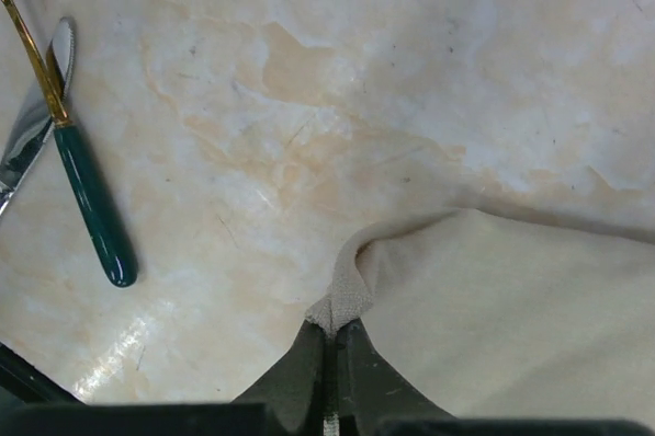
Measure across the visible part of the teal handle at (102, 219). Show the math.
Actual span: about 8.2 cm
Opposite edges: (65, 126), (128, 285)
Apparent span = sqrt((128 - 65)^2 + (285 - 126)^2) = 171 px
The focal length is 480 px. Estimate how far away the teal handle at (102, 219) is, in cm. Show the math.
Distance from the camera = focal length * actual span / apparent span = 480 * 8.2 / 171 = 23.0 cm
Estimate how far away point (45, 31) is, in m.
0.208
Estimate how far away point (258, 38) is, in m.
0.200
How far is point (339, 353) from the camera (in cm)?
10.6
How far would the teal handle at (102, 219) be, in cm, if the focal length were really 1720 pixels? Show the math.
Distance from the camera = focal length * actual span / apparent span = 1720 * 8.2 / 171 = 82.5 cm
